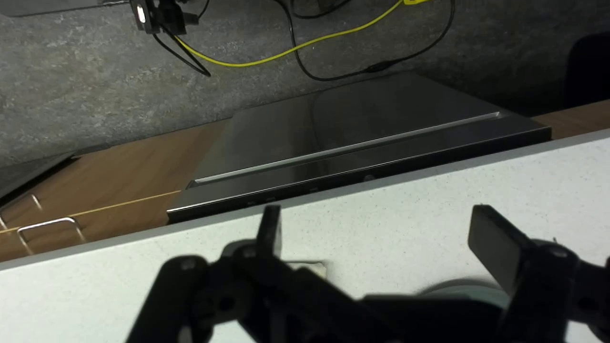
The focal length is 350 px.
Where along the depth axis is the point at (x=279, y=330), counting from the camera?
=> Around 0.098 metres.
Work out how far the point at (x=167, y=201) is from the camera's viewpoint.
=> Around 0.641 metres.
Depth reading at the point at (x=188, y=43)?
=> Around 1.209 metres.
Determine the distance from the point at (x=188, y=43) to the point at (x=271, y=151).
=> Around 0.738 metres.
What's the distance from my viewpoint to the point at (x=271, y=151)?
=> Around 0.693 metres.
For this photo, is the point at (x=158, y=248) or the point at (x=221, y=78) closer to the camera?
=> The point at (x=158, y=248).
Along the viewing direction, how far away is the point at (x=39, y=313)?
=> Around 0.534 metres.
